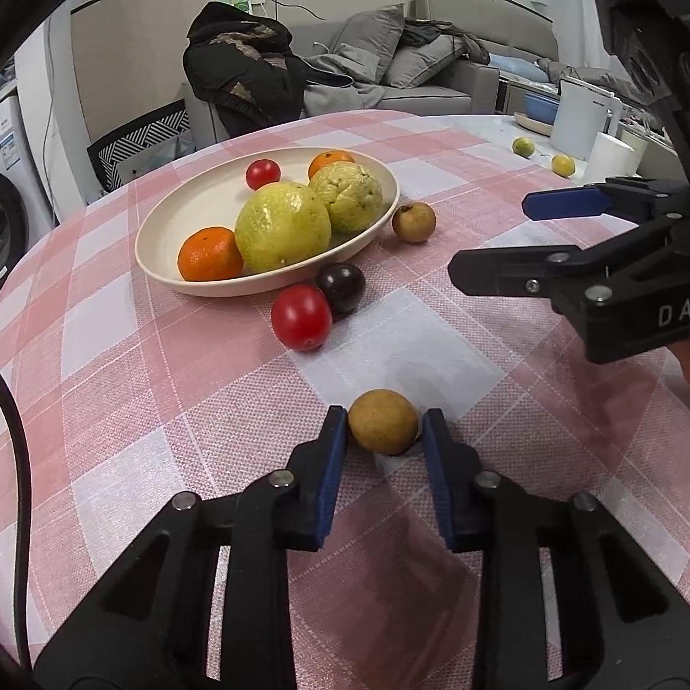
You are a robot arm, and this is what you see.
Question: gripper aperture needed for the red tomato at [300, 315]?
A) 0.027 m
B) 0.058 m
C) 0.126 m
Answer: A)

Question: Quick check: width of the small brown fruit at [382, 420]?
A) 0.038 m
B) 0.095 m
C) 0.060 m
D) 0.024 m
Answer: D)

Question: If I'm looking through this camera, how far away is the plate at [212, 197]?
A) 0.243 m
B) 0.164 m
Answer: A)

